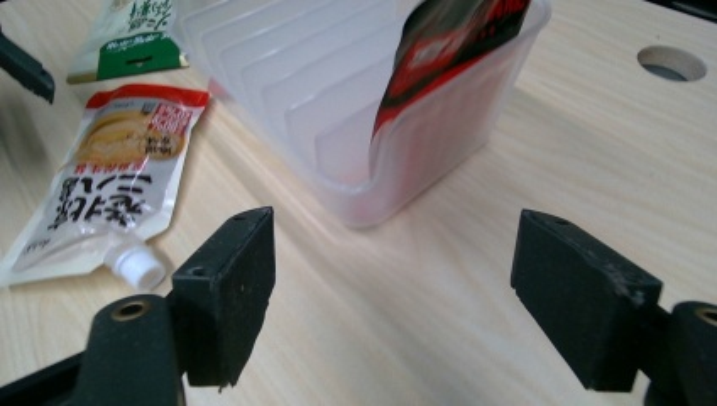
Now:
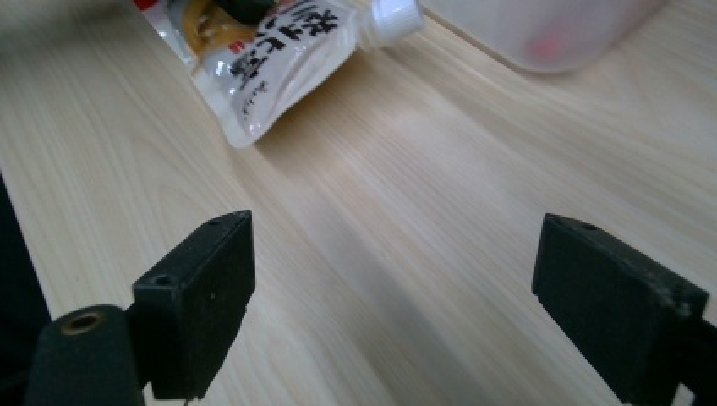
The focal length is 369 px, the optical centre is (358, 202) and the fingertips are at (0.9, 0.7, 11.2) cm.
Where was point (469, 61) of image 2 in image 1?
[306, 206]
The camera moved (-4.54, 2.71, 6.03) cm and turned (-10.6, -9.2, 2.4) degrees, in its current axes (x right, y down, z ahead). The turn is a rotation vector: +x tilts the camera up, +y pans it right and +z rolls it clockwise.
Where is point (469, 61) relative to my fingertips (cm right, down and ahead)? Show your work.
Match in image 1: (306, 206)
Lens distortion: small
With the camera's turn undone = (306, 206) rotated by (10.6, 9.2, -2.4) degrees = (364, 138)
Parallax in x = 364 - 469 = -105 px
Pixels from centre = 364 - 358 = 6 px
Depth = (focal length × move right - pixels from centre × move ahead) / parallax = (369 × (-4.54) - 6 × 6.03) / (-105) = (-1675.26 - 36.18) / (-105) = -1711.44 / (-105) = 16.3 cm
Right of the camera = (x - centre x) × depth / focal length = (469 - 358) × 16.3 / 369 = 4.9 cm
Down from the camera = (y - centre y) × depth / focal length = (61 - 202) × 16.3 / 369 = -6.2 cm
From the fingertips = (right, down, depth) - fingertips = (4.9, -6.2, 16.3) - (0.9, 0.7, 11.2) = (4.0, -6.9, 5.1) cm
Would closing now pinch that exact spot? no
